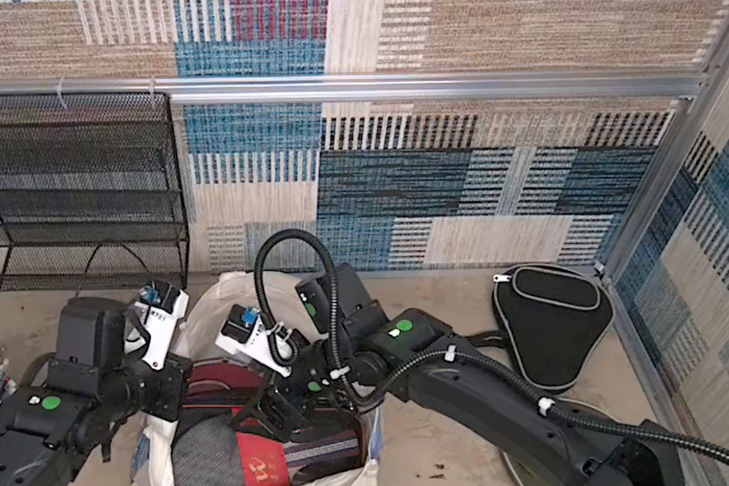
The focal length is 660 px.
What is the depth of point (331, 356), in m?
0.652
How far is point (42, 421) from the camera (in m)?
0.555
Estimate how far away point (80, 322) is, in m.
0.593
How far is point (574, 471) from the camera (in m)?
0.501
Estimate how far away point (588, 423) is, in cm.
52.5
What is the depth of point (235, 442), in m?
0.862
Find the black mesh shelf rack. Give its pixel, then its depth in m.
(36, 187), 1.115 m
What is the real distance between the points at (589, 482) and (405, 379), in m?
0.171
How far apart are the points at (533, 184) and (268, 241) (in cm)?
65.6
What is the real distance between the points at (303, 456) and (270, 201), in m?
0.487
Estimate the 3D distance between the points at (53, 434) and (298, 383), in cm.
28.6
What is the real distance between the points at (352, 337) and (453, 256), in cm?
66.4
